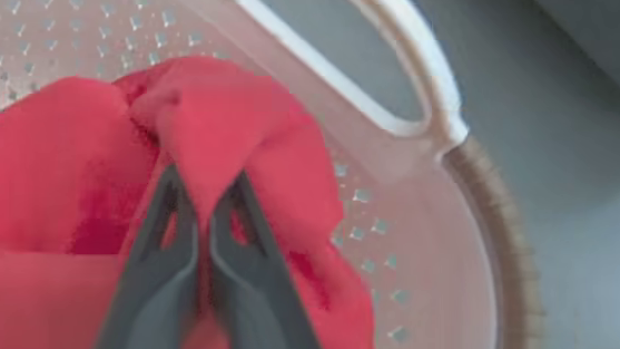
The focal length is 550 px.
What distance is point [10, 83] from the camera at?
Roughly 227 mm from the viewpoint.
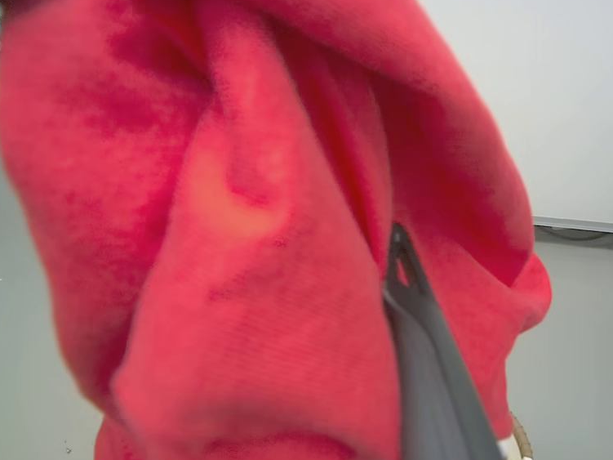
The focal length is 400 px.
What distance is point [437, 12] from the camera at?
Roughly 514 mm from the viewpoint.
